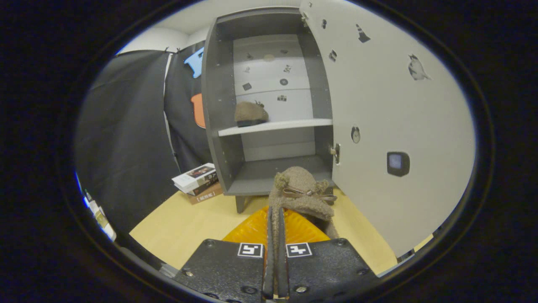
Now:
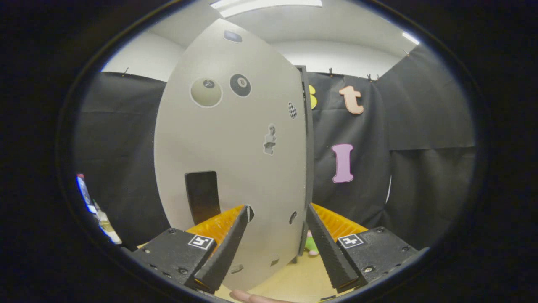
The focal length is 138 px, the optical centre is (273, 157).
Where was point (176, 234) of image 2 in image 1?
on the gripper
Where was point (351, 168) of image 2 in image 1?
hidden
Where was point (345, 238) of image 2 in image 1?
on the gripper
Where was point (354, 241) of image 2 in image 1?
on the gripper
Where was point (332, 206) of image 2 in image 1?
hidden
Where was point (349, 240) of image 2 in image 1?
on the gripper
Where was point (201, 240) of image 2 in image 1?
on the gripper
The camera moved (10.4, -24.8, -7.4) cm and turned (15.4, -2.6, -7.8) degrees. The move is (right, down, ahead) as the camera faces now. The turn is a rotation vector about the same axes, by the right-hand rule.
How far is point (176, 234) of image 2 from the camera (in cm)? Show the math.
In image 1: it moves with the camera, so can't triangulate
Depth by eye ≈ 6.4 cm
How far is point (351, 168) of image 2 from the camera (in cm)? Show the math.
In image 1: hidden, so can't triangulate
Depth by eye ≈ 87.7 cm
